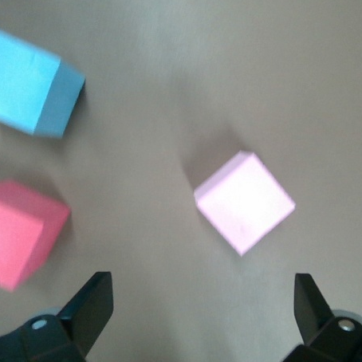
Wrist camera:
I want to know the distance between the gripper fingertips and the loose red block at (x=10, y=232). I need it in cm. Right now, the loose red block at (x=10, y=232) is 17.5 cm from the gripper tips.
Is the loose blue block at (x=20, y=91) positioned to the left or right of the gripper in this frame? The lateral correction needed for the loose blue block at (x=20, y=91) is to the left.
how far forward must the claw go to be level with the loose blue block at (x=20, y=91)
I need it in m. Depth-wise, along the approach, the loose blue block at (x=20, y=91) lies in front of the fingers by 0.078 m.
